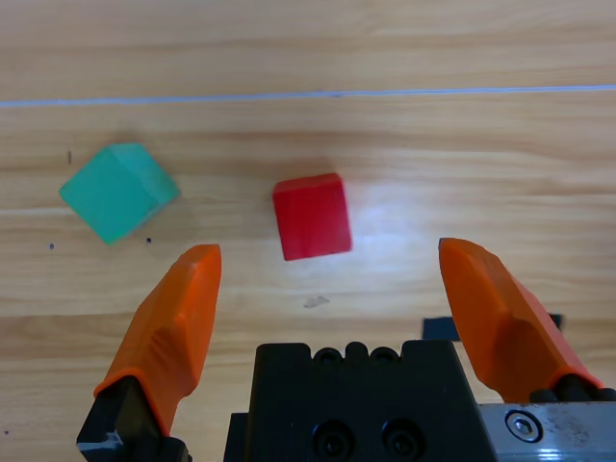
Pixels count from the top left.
- Determine the physical width of the green cube @ column 118, row 191. I need it in centimeters. Format: JSON
- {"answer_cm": 5.4}
- Let me know the depth of the green cube @ column 118, row 191. I need it in centimeters. Format: JSON
- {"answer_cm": 20.5}
- How far from the camera would you say the red cube @ column 310, row 217 is, in centimeters? Format: JSON
- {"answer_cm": 21.1}
